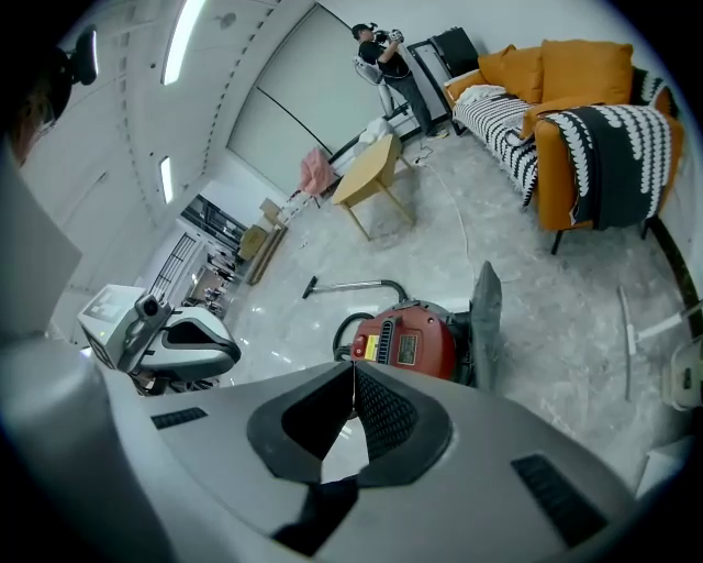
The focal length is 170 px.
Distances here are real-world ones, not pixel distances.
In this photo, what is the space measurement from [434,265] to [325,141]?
3.297 meters

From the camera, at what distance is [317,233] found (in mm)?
2458

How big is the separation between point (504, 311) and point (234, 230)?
7176mm

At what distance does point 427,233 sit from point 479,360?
93.8 cm

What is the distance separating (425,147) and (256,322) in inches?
136.61

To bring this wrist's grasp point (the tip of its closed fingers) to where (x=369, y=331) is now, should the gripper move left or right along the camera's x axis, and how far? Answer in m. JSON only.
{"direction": "right", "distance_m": 0.052}

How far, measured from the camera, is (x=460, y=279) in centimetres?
73.0

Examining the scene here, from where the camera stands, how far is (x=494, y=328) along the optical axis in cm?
26.2

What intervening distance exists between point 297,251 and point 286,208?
1.986 metres

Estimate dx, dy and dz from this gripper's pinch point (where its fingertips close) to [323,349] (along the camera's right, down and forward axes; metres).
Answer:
(-0.200, 0.436, 1.030)

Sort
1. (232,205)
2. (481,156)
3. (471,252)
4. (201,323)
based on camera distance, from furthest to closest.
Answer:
(232,205) → (481,156) → (471,252) → (201,323)

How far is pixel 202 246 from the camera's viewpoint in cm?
493.0

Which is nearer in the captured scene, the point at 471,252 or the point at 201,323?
the point at 201,323

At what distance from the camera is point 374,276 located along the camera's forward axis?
3.824 feet

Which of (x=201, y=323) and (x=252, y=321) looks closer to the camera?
(x=201, y=323)

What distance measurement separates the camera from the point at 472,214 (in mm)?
832

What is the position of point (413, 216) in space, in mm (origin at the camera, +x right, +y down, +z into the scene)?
(469, -498, 1184)

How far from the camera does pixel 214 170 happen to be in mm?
3161

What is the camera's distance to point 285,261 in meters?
2.958

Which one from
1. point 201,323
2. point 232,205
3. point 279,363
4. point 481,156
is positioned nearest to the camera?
point 201,323

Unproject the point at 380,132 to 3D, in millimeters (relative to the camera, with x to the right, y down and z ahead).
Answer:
(379, -1992, 1775)

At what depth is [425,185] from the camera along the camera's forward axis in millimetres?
1271

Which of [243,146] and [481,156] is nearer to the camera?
[481,156]

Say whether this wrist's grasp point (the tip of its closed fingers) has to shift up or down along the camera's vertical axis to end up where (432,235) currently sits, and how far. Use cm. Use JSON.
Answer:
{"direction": "up", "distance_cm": 34.2}

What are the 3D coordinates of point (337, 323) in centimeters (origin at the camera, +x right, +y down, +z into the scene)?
(-10.5, 30.9, 117.6)

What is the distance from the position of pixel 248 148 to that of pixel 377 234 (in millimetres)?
3933

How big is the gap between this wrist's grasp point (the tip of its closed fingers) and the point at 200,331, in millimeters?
150
